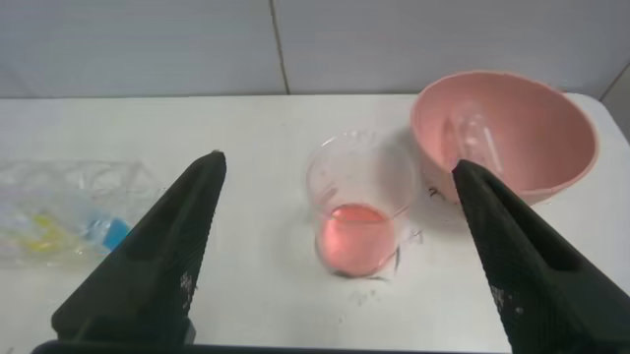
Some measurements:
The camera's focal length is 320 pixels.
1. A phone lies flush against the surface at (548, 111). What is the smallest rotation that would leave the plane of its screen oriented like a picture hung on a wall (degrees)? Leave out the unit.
19
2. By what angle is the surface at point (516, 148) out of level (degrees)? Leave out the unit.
39
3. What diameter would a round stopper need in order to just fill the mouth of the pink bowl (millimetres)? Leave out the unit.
140
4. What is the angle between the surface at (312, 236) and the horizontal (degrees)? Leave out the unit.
0
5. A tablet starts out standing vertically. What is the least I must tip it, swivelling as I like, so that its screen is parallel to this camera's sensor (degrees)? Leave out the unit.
53
